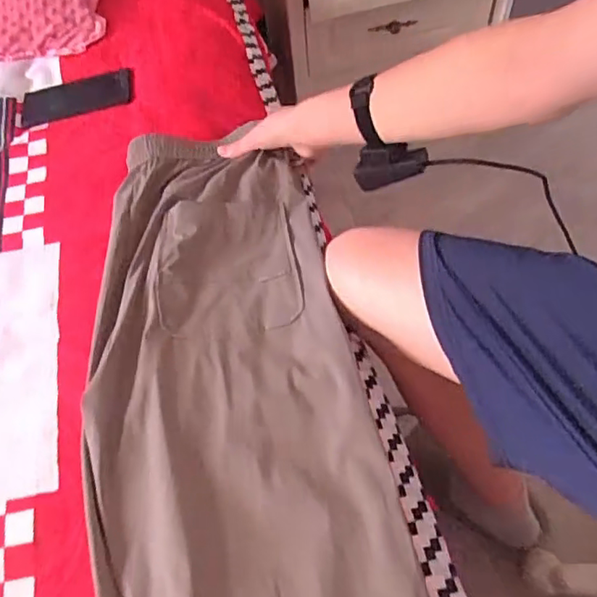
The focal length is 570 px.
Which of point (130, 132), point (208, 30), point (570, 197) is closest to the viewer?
point (130, 132)

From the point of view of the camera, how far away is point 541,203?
1190mm

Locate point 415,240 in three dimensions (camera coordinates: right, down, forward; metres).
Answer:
(0.113, -0.061, 0.565)

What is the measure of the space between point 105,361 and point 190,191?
0.739 feet

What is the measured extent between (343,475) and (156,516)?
16.3cm

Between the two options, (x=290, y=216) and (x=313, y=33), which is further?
(x=313, y=33)

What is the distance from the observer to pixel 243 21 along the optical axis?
0.889 metres

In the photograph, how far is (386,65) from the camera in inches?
50.28

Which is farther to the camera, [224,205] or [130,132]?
[130,132]

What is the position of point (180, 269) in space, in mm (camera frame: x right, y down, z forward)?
(-125, -35, 593)

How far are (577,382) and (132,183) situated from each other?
1.649 feet

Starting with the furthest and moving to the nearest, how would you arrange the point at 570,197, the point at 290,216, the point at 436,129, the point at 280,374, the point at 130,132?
1. the point at 570,197
2. the point at 130,132
3. the point at 290,216
4. the point at 280,374
5. the point at 436,129

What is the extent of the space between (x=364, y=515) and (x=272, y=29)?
4.649ft

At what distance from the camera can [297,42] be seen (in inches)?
47.74

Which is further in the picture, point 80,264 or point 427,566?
point 80,264

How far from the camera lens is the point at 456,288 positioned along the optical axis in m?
0.512

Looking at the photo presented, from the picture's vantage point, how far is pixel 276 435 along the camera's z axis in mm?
526

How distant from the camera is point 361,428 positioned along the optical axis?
553mm

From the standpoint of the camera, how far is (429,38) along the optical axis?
123.4cm

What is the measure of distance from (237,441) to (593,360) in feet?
0.974

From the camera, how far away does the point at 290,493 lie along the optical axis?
505 millimetres

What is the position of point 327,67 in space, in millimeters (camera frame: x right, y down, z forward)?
(63, -536, 1266)

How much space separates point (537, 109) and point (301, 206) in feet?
0.975
